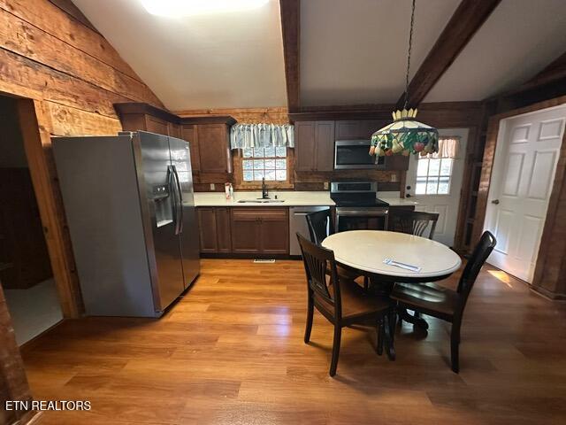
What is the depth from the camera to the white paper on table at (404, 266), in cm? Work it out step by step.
Edge pixels: (383, 260), (420, 270)
Real span across the view ≈ 25.8 cm
Span in pixels = √((420 - 383)² + (270 - 260)²) = 38 px
Focal length ≈ 240 px
Depth = focal length × real span / span in pixels = 240 × 25.8 / 38 = 162.9 cm
